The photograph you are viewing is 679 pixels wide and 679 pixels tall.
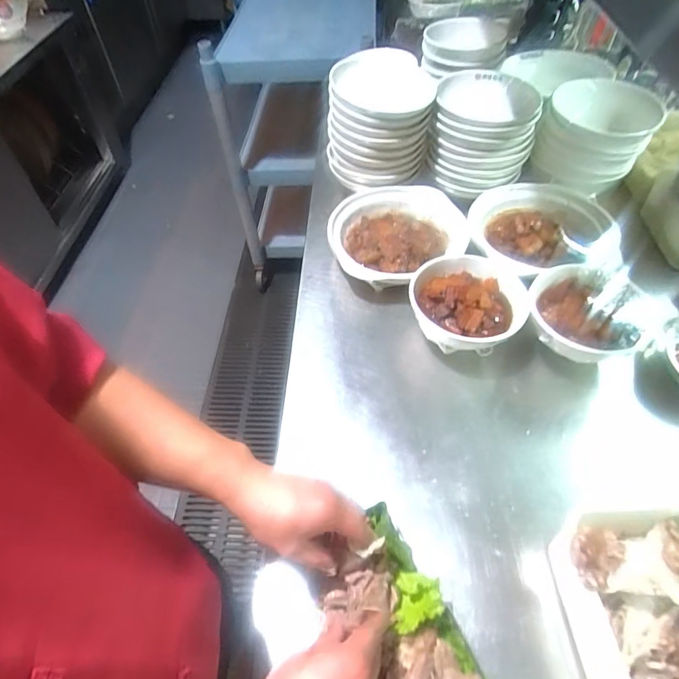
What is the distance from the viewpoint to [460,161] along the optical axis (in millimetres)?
883

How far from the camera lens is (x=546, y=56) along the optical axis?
1.073 m

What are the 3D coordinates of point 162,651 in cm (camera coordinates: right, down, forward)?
(-11.5, 20.2, 29.2)

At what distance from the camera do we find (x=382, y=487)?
23.61 inches

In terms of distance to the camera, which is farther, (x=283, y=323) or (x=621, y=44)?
(x=283, y=323)

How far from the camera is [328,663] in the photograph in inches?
13.56

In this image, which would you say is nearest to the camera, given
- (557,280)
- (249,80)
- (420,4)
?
(557,280)

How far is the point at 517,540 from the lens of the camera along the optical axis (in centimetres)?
55.0

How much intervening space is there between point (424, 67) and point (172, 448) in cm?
92.9

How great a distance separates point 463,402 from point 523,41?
1022mm

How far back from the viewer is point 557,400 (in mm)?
679

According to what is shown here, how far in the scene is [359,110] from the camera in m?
0.810

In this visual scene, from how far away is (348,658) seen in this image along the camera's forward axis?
1.148 feet

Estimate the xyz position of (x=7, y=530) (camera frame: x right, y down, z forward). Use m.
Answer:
(-0.166, 0.095, 0.225)

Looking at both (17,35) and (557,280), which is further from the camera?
(17,35)

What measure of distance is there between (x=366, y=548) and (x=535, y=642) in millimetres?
231

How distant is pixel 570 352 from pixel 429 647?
0.435m

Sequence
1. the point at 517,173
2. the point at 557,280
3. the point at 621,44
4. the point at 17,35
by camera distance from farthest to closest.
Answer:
1. the point at 17,35
2. the point at 621,44
3. the point at 517,173
4. the point at 557,280

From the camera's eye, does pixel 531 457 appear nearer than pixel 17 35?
Yes

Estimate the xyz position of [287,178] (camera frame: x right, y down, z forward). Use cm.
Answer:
(-18.6, -57.0, 159.5)

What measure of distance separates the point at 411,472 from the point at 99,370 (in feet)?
1.326

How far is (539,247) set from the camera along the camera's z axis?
80.5cm

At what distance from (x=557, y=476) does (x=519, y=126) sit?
60.2 centimetres
